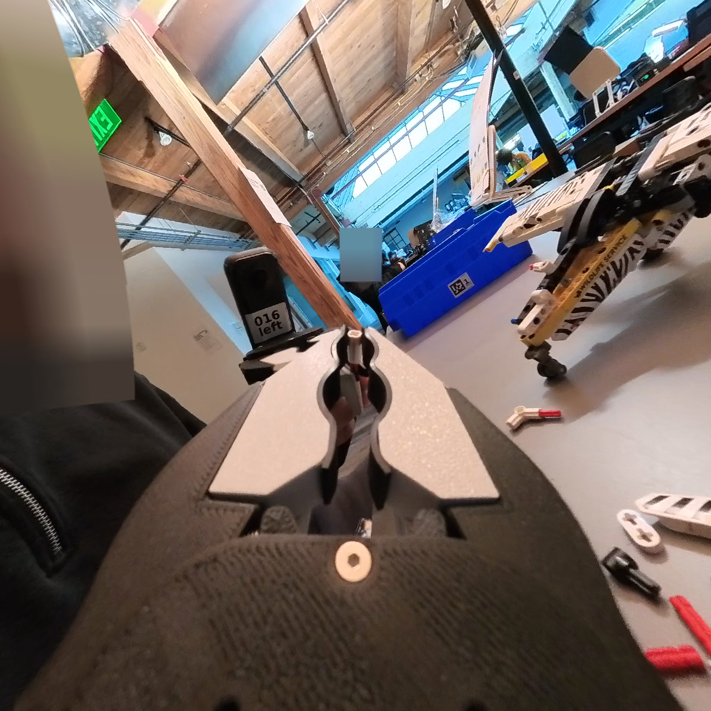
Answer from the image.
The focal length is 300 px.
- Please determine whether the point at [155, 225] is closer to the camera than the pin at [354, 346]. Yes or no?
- no
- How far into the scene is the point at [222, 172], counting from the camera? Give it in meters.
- 1.905 meters
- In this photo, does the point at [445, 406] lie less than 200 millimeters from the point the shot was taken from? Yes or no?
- yes
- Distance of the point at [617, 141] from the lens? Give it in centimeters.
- 240.9 centimeters
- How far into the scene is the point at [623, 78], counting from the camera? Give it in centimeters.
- 197.8 centimeters
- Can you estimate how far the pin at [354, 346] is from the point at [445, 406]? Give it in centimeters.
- 6.0 centimeters
